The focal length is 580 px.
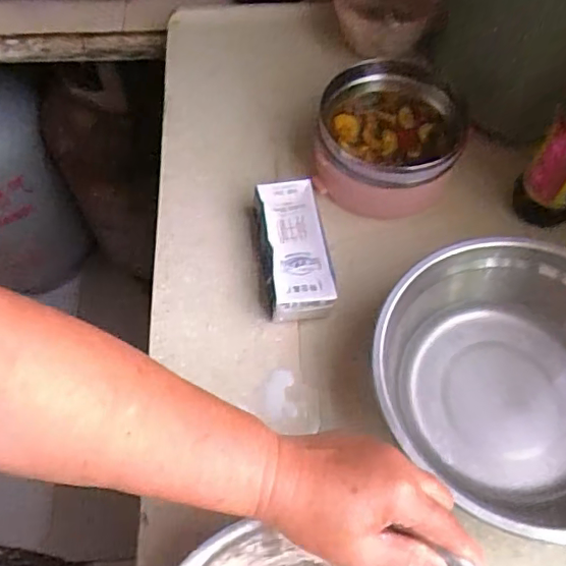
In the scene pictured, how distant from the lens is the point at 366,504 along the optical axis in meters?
0.319

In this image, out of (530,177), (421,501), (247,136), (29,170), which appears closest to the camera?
(421,501)

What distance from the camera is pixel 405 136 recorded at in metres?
0.561

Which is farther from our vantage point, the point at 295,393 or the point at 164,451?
the point at 295,393

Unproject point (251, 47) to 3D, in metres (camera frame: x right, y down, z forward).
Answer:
(-0.038, -0.289, 0.705)

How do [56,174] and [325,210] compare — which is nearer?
[325,210]

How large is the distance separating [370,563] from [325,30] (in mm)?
592

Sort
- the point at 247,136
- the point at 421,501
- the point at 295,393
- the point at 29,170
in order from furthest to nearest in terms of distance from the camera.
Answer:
1. the point at 29,170
2. the point at 247,136
3. the point at 295,393
4. the point at 421,501

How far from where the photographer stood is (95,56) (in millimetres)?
788

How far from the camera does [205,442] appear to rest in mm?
308

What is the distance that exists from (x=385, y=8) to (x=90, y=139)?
63.3 cm

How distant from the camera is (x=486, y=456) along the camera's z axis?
1.509 ft

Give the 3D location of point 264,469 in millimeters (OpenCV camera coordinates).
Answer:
(-10, 103, 319)

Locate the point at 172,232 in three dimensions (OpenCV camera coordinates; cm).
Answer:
(-10.7, -4.9, 55.8)

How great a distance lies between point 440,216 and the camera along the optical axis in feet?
1.853

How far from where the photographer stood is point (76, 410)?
0.911ft

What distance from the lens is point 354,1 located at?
0.644 metres

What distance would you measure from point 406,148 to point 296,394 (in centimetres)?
25.8

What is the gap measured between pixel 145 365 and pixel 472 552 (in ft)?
0.721

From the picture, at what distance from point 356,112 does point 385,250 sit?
0.148 metres

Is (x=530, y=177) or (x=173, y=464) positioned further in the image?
(x=530, y=177)

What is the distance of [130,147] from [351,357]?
0.740m

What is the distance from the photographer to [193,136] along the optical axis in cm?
65.0
